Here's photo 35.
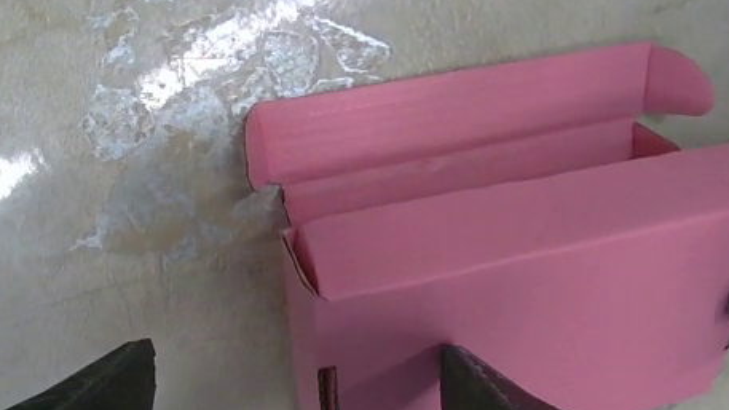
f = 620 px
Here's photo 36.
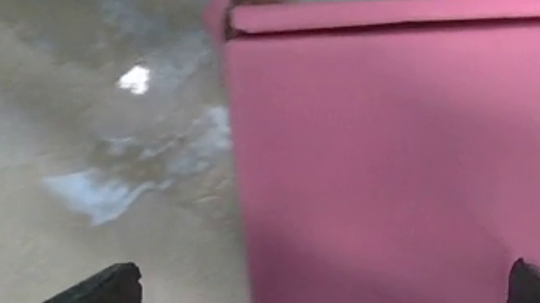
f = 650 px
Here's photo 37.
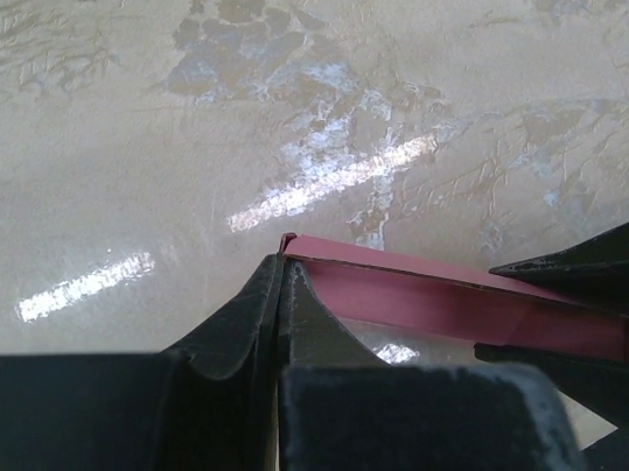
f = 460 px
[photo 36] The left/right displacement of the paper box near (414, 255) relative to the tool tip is 2.2 cm right.
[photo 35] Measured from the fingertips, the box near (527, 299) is 5.7 cm away.
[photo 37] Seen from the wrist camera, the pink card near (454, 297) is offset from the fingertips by 5.8 cm right.
